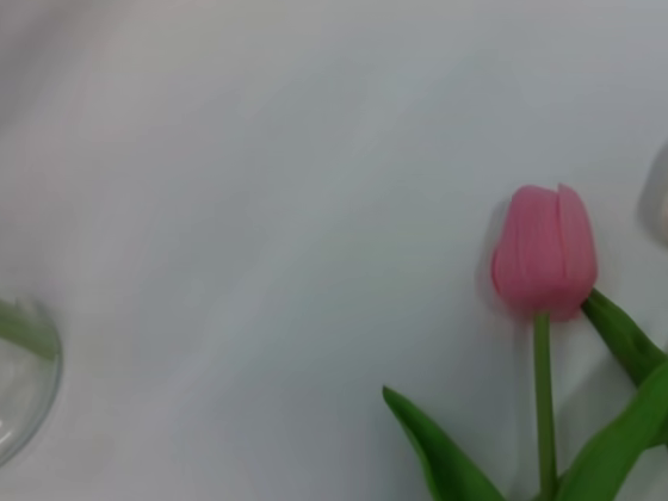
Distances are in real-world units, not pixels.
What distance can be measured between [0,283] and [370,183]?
5.92 inches

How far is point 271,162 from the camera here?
301 millimetres

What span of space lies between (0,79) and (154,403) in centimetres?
17.1

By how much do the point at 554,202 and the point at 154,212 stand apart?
15.2 centimetres

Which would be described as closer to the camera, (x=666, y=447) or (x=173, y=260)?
(x=666, y=447)

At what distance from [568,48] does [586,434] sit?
0.524 feet

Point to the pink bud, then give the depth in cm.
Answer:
(544, 249), 23.6 cm

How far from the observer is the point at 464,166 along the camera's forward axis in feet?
0.962

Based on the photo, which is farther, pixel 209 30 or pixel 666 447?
pixel 209 30

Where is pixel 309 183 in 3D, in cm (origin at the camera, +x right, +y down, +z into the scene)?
(-1.0, -2.7, 29.6)

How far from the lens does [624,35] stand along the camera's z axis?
312mm

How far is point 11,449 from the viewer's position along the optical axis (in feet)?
0.854

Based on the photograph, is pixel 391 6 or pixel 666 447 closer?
pixel 666 447

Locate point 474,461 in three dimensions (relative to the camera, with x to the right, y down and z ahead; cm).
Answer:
(4.5, 6.8, 24.3)

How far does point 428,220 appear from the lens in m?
0.285

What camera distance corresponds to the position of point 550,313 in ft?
0.805

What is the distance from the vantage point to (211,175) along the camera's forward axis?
300 millimetres

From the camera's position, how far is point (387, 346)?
10.43 inches
